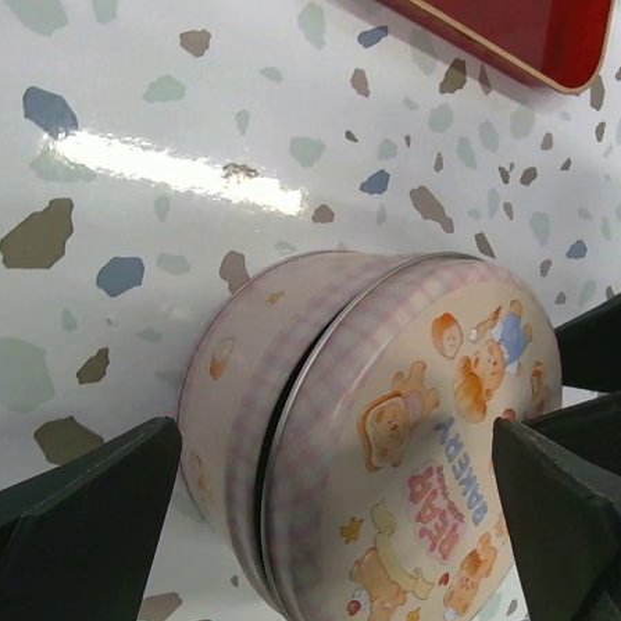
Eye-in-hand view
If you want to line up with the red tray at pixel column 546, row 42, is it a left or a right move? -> right
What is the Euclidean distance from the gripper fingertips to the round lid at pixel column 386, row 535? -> 3.4 cm
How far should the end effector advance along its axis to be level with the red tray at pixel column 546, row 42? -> 21.3 cm
